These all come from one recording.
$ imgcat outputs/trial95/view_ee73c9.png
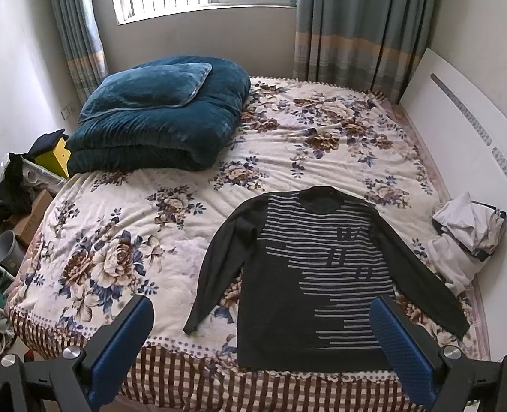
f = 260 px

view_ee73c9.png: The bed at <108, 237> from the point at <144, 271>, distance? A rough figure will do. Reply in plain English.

The Euclidean distance from the bed at <108, 237> to the point at <144, 271> measures 20cm.

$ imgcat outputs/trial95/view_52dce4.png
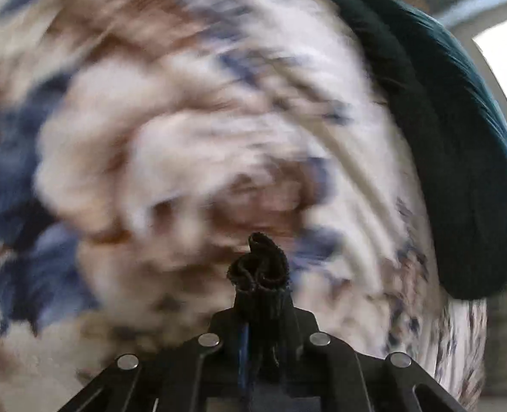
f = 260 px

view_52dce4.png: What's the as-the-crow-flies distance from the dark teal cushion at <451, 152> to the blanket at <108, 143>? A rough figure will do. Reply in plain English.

A straight line from the dark teal cushion at <451, 152> to the blanket at <108, 143> would be 53cm long.

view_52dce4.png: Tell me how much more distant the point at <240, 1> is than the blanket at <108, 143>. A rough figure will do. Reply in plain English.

Measured from the camera, the point at <240, 1> sits behind the blanket at <108, 143> by 12cm.

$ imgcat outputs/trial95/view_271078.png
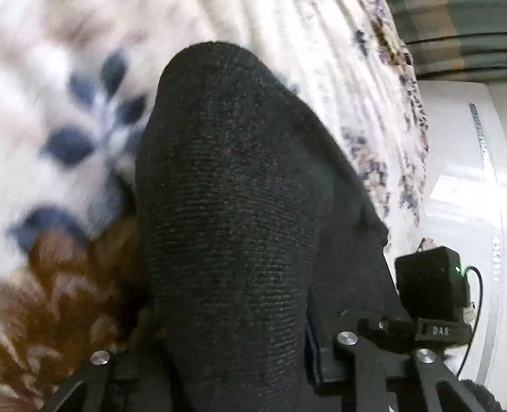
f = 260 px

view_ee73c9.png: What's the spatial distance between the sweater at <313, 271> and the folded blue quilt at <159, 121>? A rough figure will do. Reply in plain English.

The real-world distance between the sweater at <313, 271> and the folded blue quilt at <159, 121> is approximately 75cm.

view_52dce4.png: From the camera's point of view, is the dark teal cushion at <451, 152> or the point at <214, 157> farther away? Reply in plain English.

Comparing how far the point at <214, 157> and the dark teal cushion at <451, 152> are from the camera, the farther is the dark teal cushion at <451, 152>.

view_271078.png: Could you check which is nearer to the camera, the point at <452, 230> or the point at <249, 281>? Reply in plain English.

The nearer to the camera, of the point at <452, 230> and the point at <249, 281>, is the point at <249, 281>.

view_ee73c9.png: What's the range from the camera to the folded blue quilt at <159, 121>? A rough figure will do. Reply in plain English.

The folded blue quilt at <159, 121> lies at roughly 90cm from the camera.

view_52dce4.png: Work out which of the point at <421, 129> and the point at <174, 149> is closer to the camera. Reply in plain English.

For the point at <421, 129> versus the point at <174, 149>, closer to the camera is the point at <174, 149>.

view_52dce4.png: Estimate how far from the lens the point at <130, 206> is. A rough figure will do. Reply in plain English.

The picture puts the point at <130, 206> at a depth of 13cm.

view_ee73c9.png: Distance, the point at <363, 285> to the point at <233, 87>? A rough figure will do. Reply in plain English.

In the real scene, the point at <363, 285> and the point at <233, 87> are separated by 100cm, point to point.

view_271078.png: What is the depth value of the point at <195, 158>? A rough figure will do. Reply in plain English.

The camera is separated from the point at <195, 158> by 6cm.

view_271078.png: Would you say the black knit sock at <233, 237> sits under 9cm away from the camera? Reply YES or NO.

YES

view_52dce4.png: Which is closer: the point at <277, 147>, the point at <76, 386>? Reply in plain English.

In the depth comparison of the point at <277, 147> and the point at <76, 386>, the closer one is the point at <76, 386>.

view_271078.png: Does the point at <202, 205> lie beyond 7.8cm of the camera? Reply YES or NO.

NO

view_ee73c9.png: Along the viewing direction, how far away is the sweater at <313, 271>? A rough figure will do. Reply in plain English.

The distance between the lens and the sweater at <313, 271> is 76cm.

